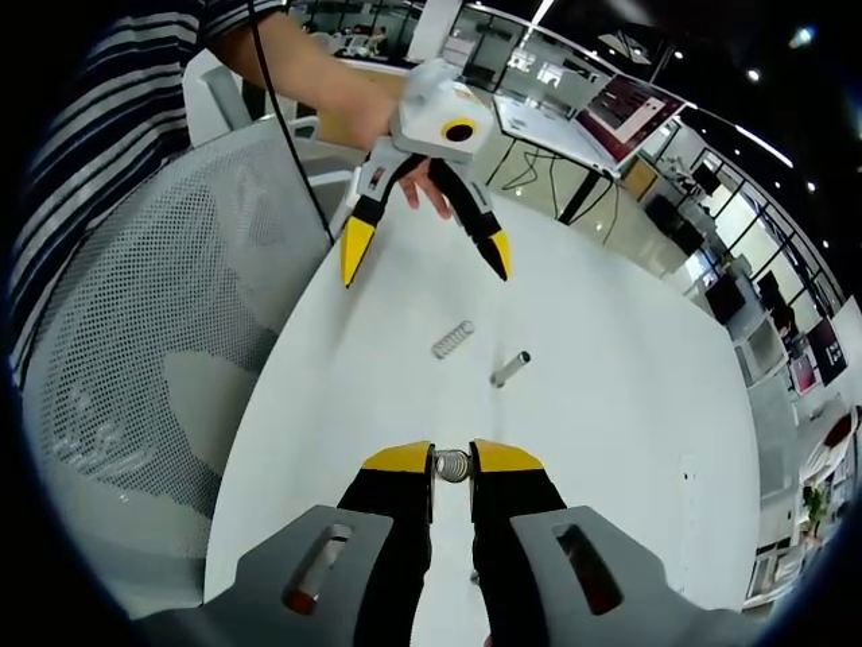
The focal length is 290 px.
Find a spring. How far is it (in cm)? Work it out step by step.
Position in the image: (462, 330)
Edges: (434, 355), (472, 324)
Size in the image = √((472 − 434)² + (355 − 324)²) = 49 px
Real size ≈ 5.3 cm
Distance from the camera = focal length × real size ÷ size in the image = 290 × 5.3 ÷ 49 = 31.4 cm
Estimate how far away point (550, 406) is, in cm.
28.6
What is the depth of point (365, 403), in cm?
23.4
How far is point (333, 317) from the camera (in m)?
0.272
